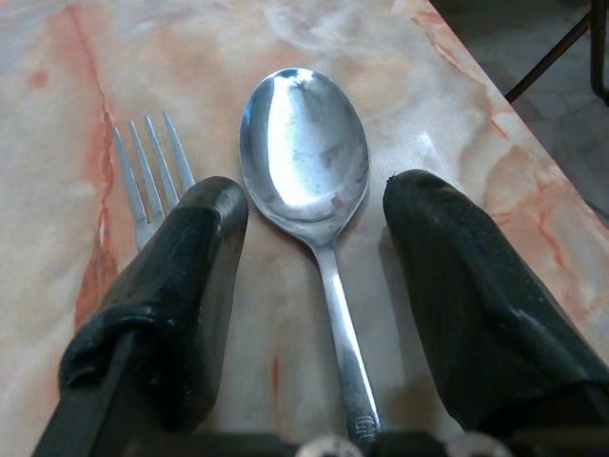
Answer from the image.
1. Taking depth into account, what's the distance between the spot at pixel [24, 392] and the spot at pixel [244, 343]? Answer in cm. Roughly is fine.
6 cm
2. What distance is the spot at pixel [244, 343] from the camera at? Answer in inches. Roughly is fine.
4 in
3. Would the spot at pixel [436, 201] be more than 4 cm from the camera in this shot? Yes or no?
yes
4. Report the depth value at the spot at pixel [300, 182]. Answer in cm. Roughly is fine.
12 cm
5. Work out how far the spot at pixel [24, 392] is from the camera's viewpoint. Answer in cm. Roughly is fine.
10 cm
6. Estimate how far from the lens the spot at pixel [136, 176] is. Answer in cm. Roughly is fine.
14 cm
